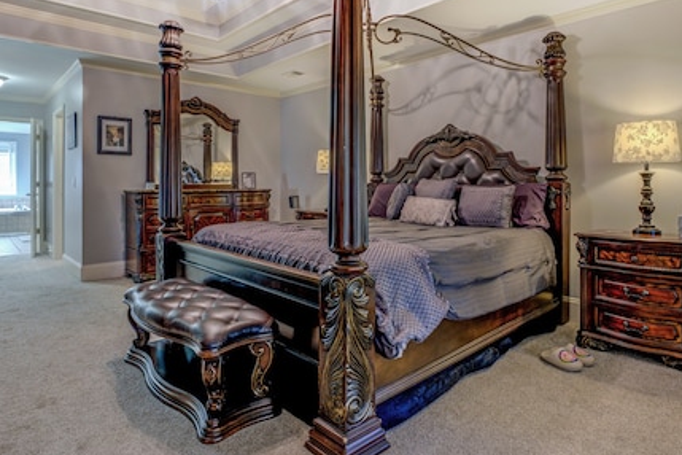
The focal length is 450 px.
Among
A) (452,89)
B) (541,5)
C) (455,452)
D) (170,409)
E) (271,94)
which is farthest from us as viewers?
(271,94)

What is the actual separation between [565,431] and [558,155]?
2.10m

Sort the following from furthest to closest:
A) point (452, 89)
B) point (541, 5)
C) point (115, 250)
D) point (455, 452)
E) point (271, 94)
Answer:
1. point (271, 94)
2. point (115, 250)
3. point (452, 89)
4. point (541, 5)
5. point (455, 452)

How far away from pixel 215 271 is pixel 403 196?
6.22 ft

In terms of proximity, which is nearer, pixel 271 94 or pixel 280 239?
pixel 280 239

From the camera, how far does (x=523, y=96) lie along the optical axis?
381 cm

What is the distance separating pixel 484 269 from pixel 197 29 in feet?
13.6

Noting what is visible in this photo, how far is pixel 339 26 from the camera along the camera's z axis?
1.82 meters

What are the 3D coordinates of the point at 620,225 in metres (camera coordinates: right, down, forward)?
(2.14, -0.02, 3.33)

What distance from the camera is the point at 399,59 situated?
15.6ft

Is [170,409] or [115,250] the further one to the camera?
[115,250]

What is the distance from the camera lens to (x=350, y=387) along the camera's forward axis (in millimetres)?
1897

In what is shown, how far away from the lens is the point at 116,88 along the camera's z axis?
550cm

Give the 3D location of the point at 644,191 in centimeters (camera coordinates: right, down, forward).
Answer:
(205, -24, 292)

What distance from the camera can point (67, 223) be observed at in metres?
6.19

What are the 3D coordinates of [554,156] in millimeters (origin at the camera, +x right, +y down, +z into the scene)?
(1669, -555, 3404)

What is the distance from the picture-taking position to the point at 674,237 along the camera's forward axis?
2.77 metres

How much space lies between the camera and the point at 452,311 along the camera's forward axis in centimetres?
239

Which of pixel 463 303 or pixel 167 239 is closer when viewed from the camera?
pixel 463 303

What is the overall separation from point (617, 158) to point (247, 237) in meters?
2.52

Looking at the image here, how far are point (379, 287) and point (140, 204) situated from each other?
400 centimetres

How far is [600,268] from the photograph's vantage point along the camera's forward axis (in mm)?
2969

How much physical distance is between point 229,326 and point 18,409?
1219mm
